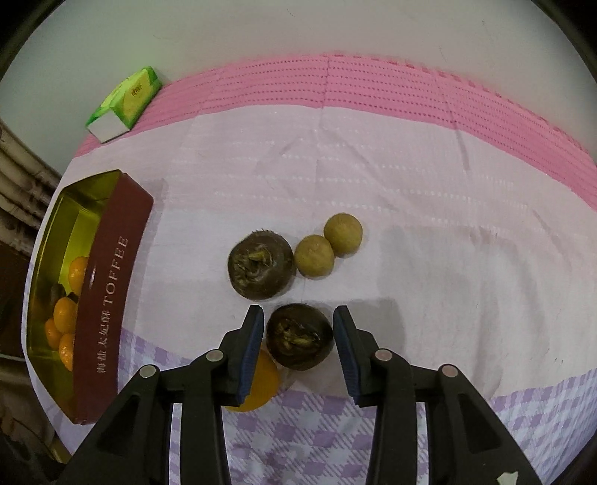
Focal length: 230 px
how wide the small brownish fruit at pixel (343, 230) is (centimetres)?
about 2.1 centimetres

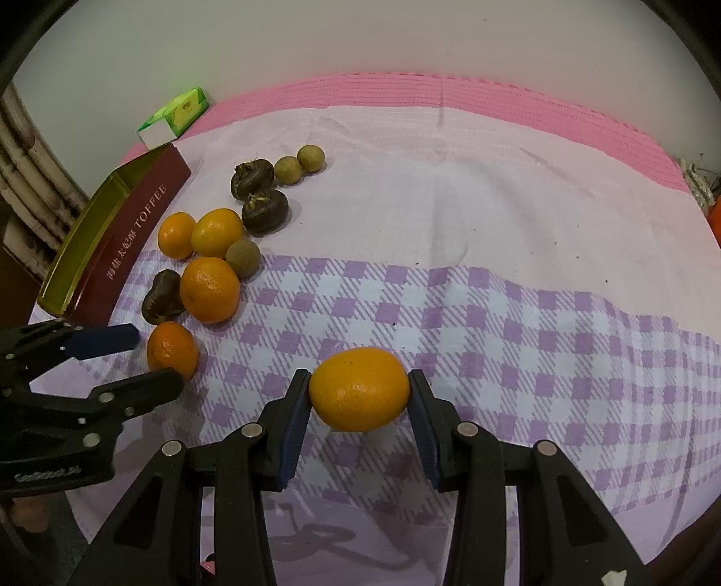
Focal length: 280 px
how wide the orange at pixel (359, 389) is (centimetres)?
about 3.8 centimetres

